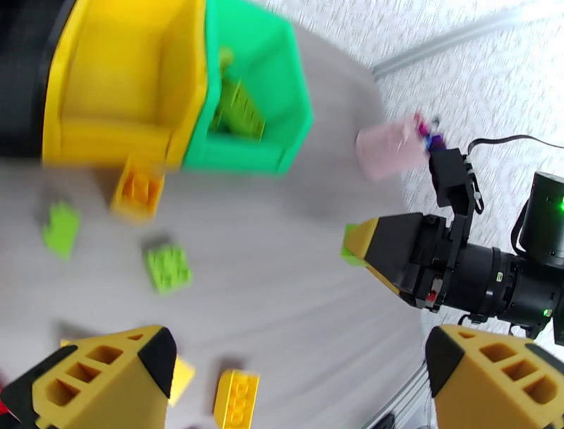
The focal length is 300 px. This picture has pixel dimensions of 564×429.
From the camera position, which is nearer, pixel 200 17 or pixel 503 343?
pixel 503 343

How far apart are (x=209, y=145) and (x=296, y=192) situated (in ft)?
0.557

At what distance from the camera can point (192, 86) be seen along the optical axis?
19.8cm

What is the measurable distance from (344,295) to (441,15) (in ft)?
1.964

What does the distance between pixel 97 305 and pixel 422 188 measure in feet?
2.105

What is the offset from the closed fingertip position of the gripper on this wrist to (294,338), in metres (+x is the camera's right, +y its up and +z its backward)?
(0.001, -0.101, -0.233)

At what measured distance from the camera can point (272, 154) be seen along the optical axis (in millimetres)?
287

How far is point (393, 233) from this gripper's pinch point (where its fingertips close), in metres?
0.150

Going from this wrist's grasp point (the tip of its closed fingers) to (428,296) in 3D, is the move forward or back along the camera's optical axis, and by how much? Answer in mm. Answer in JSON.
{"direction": "forward", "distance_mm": 102}

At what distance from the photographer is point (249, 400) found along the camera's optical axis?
9.20 inches

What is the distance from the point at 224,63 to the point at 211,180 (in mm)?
129

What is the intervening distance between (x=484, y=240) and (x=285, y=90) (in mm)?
515

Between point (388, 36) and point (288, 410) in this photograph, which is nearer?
point (288, 410)

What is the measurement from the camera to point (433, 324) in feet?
1.962

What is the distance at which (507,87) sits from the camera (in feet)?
1.513

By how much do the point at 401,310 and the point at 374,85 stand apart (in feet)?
1.736

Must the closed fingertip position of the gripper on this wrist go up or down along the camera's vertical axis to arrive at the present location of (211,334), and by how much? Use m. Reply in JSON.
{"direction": "down", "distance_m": 0.067}

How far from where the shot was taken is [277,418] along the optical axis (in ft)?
0.900

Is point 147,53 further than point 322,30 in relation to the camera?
No

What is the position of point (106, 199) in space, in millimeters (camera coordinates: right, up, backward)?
(-152, 9, -207)

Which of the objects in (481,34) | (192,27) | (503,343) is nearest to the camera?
(503,343)

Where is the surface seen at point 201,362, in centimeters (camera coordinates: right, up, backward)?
(-8.2, -13.9, -23.5)

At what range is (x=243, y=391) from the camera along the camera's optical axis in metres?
0.232

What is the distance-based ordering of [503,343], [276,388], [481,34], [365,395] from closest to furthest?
[503,343], [276,388], [365,395], [481,34]

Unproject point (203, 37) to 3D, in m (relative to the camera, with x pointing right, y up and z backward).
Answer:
(-0.073, 0.143, -0.206)

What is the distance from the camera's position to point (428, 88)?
1.963ft

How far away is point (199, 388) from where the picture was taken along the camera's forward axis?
22.5cm
